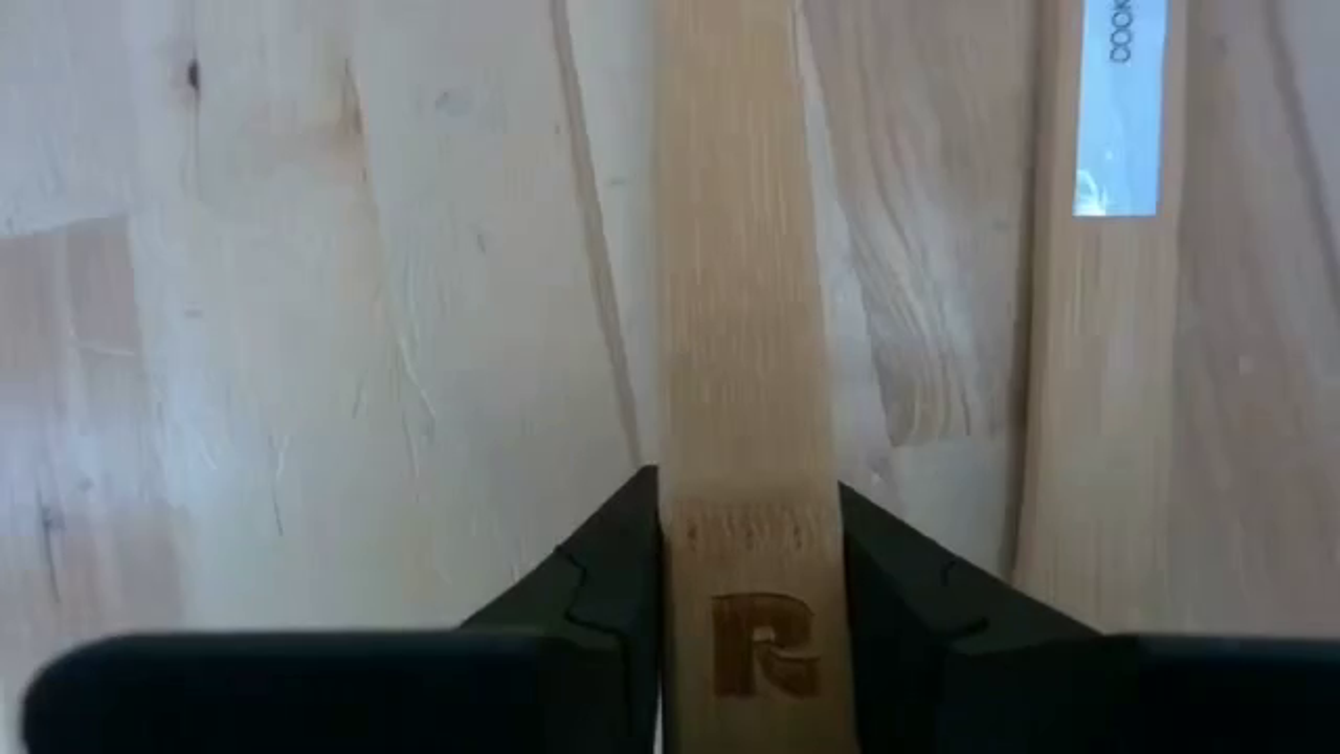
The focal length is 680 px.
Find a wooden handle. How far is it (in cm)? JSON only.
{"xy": [738, 315], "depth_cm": 9.0}
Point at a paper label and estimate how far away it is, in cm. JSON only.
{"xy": [1114, 105], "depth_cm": 11.5}
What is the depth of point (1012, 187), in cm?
11.9
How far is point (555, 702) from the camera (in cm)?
3.9
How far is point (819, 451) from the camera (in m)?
0.085
